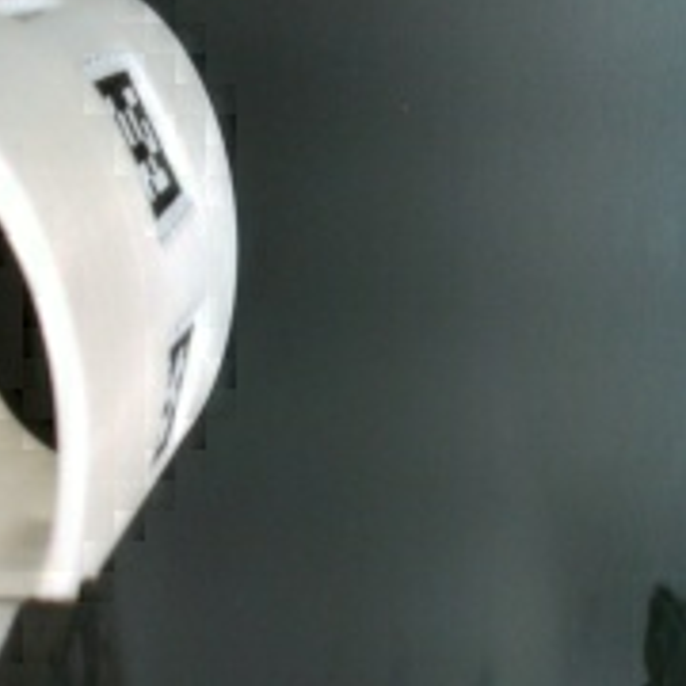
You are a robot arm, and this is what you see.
the point at (242, 78) z distance from camera: 18 cm
the point at (558, 28) → the point at (242, 78) length: 10 cm
viewer distance to the point at (356, 371): 20 cm
estimated depth of the point at (577, 554): 22 cm
sensor-to-point at (196, 344) distance: 15 cm
the point at (356, 371) to the point at (196, 344) straight line: 6 cm
